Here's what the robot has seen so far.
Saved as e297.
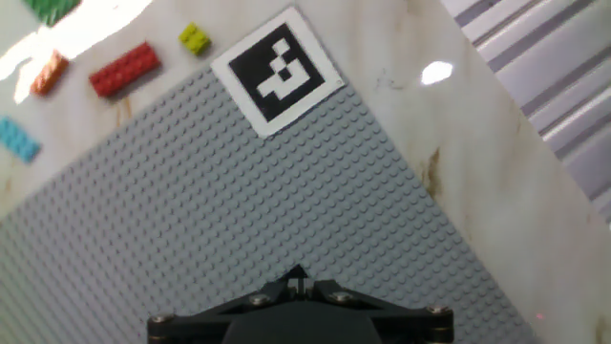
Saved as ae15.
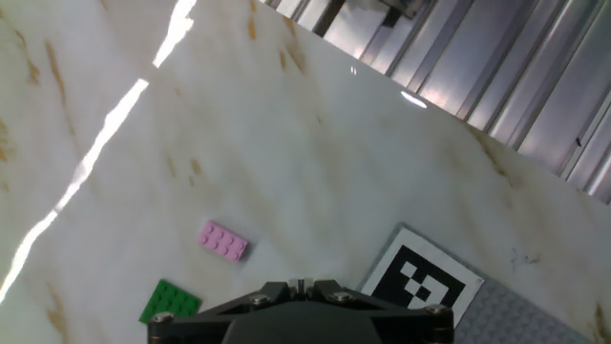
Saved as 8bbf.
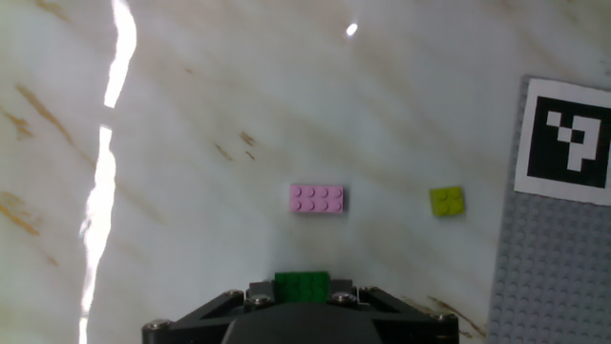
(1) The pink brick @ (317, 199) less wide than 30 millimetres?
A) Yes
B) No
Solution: A
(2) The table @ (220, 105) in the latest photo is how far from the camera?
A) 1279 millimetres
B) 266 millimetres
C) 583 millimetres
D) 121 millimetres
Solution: B
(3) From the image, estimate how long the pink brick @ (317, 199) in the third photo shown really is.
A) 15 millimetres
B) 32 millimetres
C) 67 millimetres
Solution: B
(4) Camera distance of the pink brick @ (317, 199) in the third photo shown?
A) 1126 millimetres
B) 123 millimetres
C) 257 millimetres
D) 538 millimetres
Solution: C
